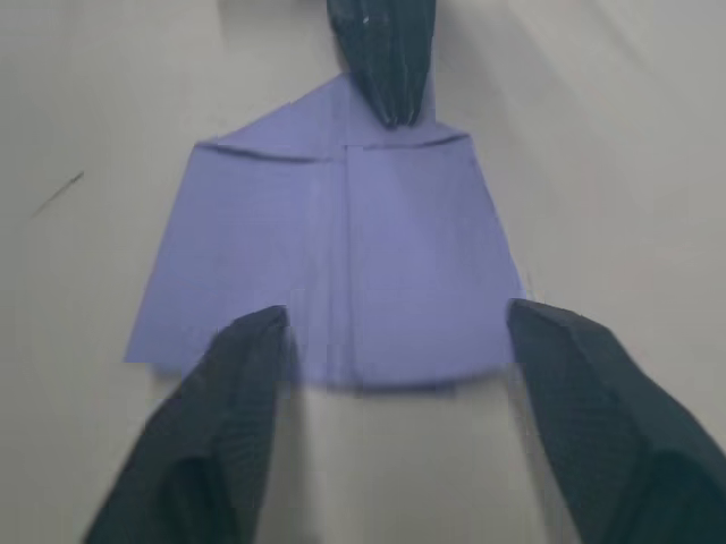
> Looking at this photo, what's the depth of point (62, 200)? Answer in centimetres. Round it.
12 centimetres
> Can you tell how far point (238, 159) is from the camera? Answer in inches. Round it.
5 inches
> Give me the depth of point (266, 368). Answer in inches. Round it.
3 inches
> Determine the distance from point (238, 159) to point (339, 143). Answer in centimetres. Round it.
3 centimetres
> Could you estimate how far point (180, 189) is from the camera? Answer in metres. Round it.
0.13 metres
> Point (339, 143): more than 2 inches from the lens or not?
Yes
